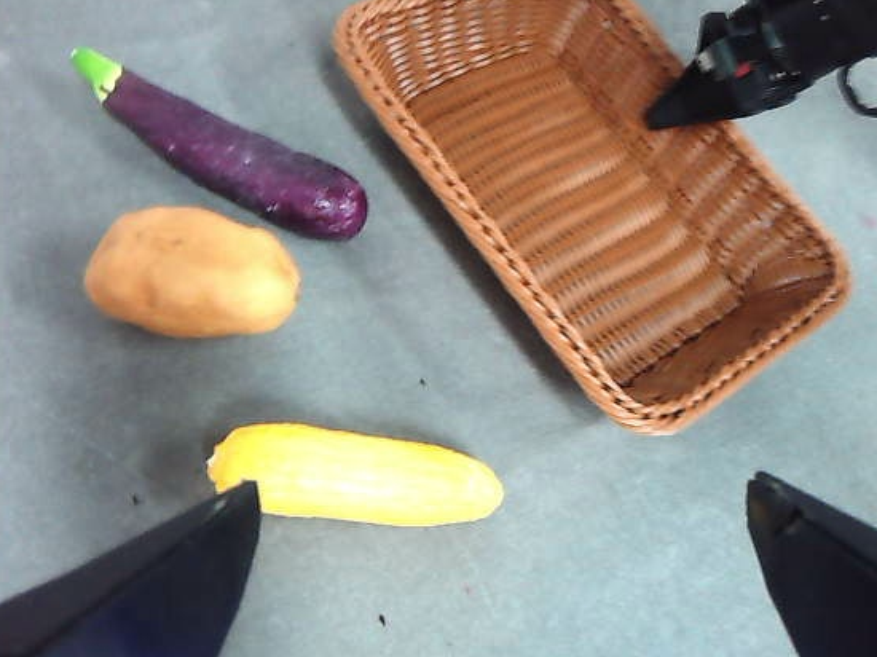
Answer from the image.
(1) Looking at this photo, which side of the potato at [177, 271] holds the bumpy yellow corn cob at [311, 471], right or left?
Solution: Right
(2) Is the potato at [177, 271] less or more of a hazard to an arm working on the right side of the view than to one on the left?
Solution: Less
